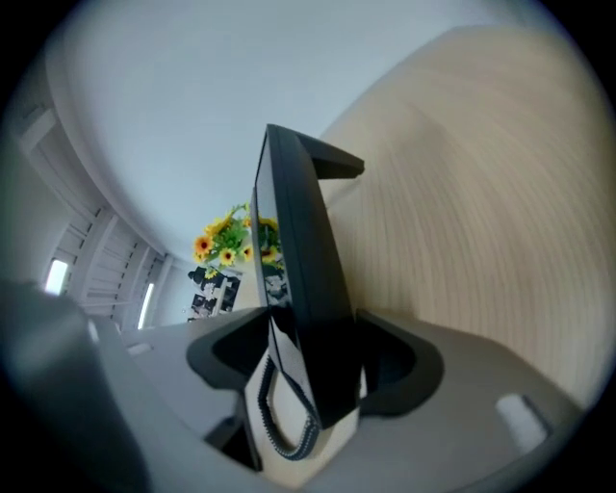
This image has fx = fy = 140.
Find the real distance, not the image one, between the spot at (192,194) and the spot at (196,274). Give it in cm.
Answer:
That's roughly 167.4 cm.
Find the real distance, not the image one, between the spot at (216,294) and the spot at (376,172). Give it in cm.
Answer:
That's roughly 180.8 cm.
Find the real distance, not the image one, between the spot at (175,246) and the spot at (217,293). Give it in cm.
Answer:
That's roughly 153.2 cm.
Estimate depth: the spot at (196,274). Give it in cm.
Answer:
Its depth is about 191.2 cm.
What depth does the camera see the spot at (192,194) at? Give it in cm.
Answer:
It's about 81.5 cm away.
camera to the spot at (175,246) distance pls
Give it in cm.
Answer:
Roughly 203.0 cm from the viewpoint.
